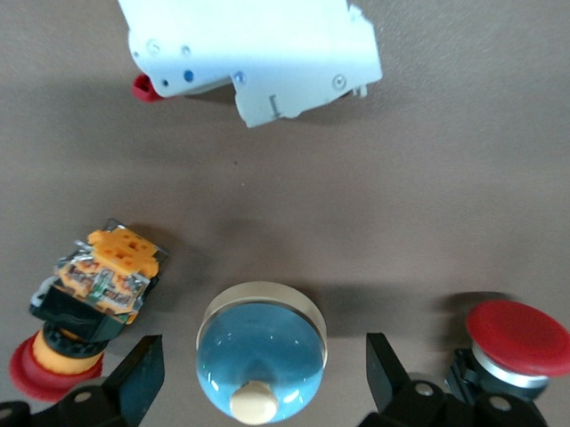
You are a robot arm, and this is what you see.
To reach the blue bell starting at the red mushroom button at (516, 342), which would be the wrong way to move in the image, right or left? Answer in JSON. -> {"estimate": "right"}
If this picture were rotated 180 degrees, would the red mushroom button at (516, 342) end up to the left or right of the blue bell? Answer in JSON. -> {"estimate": "left"}
